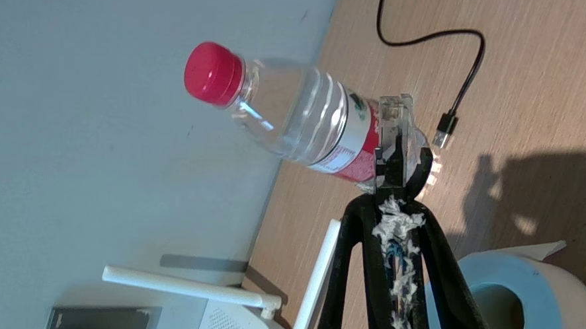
Q1. Compared with the red cap @ x=213, y=66, does the dark grey wall socket need the focus ring turned more toward minimum focus?
A1. no

Q2. If I poke the right side of the red cap @ x=213, y=66, as seen in the image, does it move closer to the dark grey wall socket?
A2. yes

Q3. Which direction, left or right, would the red cap @ x=213, y=66 need to go to end up on the other side of the dark grey wall socket as seen by the camera?
A3. left

Q4. Would the red cap @ x=213, y=66 need a longer hook than the dark grey wall socket to pull it in to the camera?
A4. no

